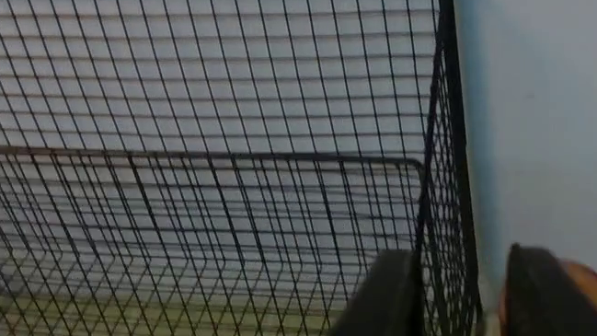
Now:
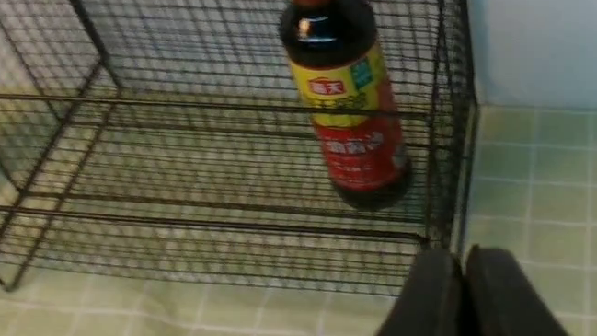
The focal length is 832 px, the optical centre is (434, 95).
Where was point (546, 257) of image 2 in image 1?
out of view
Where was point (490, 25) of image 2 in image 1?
[500, 203]
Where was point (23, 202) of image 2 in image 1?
out of view
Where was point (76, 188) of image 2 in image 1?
out of view
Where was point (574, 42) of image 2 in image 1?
out of view
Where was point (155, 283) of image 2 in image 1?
out of view
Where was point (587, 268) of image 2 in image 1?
out of view
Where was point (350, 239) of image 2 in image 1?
out of view
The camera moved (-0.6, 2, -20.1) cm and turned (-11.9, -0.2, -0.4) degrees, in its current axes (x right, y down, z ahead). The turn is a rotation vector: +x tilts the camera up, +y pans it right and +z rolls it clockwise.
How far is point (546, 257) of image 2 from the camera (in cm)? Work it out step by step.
Same point in image 1: out of view, so can't triangulate
Depth by eye ≈ 63.8 cm
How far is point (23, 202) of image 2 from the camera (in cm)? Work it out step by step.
Same point in image 1: out of view, so can't triangulate
Depth by eye ≈ 74.3 cm
